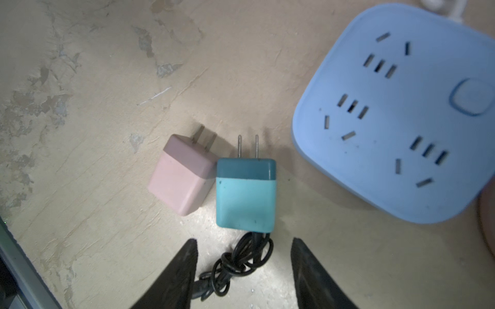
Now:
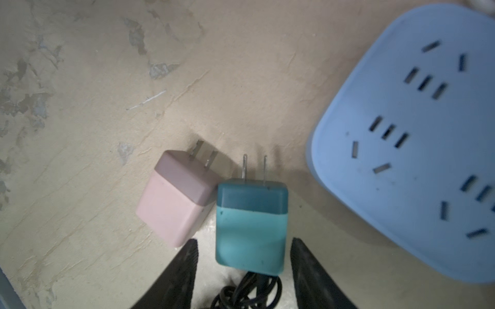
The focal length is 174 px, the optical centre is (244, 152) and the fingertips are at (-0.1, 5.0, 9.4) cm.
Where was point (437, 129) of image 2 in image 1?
[390, 102]
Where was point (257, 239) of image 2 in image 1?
[251, 203]
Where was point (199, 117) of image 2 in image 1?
[200, 107]
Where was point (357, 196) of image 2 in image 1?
[330, 159]
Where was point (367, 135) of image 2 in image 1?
[336, 110]
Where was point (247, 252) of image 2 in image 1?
[242, 214]
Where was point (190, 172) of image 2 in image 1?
[194, 150]
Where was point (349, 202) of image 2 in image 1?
[324, 165]
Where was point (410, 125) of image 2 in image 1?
[369, 99]
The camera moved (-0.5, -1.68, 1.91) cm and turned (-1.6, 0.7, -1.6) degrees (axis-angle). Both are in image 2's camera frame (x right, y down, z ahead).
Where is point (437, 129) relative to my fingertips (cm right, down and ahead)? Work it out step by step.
In image 1: (390, 102)
Lens distortion: small
With the camera's turn undone = (390, 102) rotated by (1.6, -0.7, 1.6) degrees = (389, 101)
Disparity in x = 389 - 437 = -48 px
Pixels from centre = 389 - 244 = 145 px
Depth = (focal length × move right - pixels from centre × move ahead) / disparity = (174 × (-0.5) - 145 × 1.91) / (-48) = (-87 - 276.95) / (-48) = -363.95 / (-48) = 7.6 cm
Right of the camera = (x - centre x) × depth / focal length = (437 - 244) × 7.6 / 174 = 8.4 cm
Down from the camera = (y - centre y) × depth / focal length = (129 - 152) × 7.6 / 174 = -1.0 cm
From the fingertips = (right, down, depth) - fingertips = (8.4, -1.0, 7.6) - (-0.1, 5.0, 9.4) = (8.5, -6.0, -1.8) cm
Would the fingertips close on that exact spot? no
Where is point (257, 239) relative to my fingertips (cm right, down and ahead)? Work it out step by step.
In image 1: (251, 203)
Lens distortion: small
With the camera's turn undone = (251, 203) rotated by (1.6, -0.7, 1.6) degrees = (247, 198)
Disparity in y = 198 - 239 = -41 px
Pixels from centre = 198 - 152 = 46 px
Depth = (focal length × move down - pixels from centre × move ahead) / disparity = (174 × (-1.68) - 46 × 1.91) / (-41) = (-292.32 - 87.86) / (-41) = -380.18 / (-41) = 9.3 cm
Right of the camera ≈ 0.7 cm
Down from the camera ≈ 4.4 cm
From the fingertips = (right, down, depth) - fingertips = (0.7, 4.4, 9.3) - (-0.1, 5.0, 9.4) = (0.8, -0.6, -0.1) cm
Would the fingertips close on that exact spot? yes
